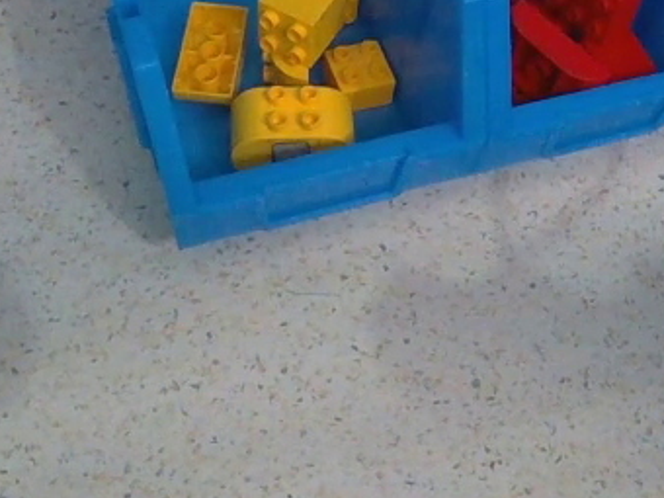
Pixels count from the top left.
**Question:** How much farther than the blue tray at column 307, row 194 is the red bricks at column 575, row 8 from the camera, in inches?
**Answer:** Around 2.4 inches

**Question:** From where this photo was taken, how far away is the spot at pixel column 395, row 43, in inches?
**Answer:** Around 16.1 inches

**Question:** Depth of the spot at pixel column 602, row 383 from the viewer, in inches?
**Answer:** Around 14.5 inches

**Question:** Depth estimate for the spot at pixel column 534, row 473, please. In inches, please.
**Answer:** Around 13.6 inches

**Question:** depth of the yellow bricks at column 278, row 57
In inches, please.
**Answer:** Around 15.8 inches

